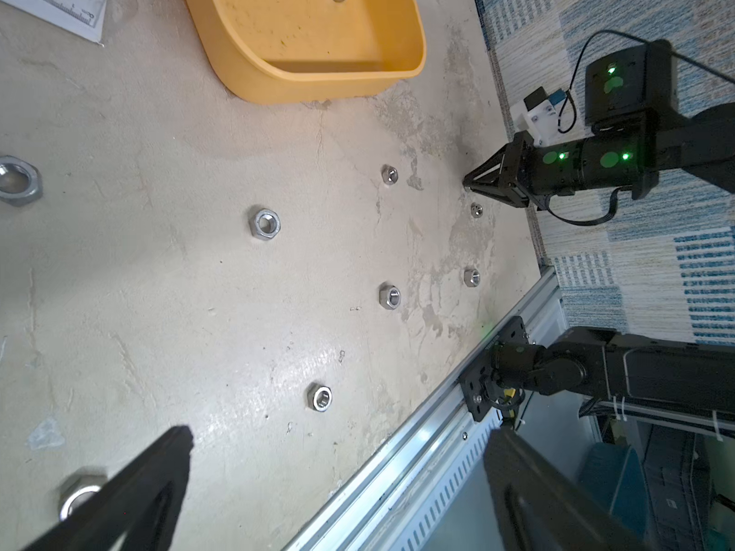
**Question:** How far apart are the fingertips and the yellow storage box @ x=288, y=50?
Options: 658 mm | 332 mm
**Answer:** 332 mm

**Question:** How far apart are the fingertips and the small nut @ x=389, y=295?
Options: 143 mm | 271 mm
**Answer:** 271 mm

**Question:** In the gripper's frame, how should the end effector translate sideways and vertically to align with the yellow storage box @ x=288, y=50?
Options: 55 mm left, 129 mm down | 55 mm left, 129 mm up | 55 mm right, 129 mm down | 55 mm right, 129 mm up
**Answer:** 55 mm left, 129 mm up

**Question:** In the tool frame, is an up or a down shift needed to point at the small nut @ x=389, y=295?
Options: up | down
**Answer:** down

